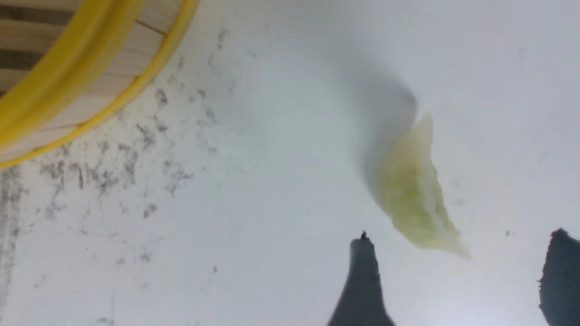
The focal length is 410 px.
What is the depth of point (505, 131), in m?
0.175
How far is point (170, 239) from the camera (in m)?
0.176
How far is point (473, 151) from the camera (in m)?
0.176
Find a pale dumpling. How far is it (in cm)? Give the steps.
Pixel: (411, 193)
Edges: (382, 205), (440, 188)
Span in the image = sqrt((440 - 382)**2 + (205 - 188)**2) = 60 px
Physical span ~ 2.5 cm
Distance from the camera = focal length * physical span / span in the image = 410 * 2.5 / 60 = 17.1 cm
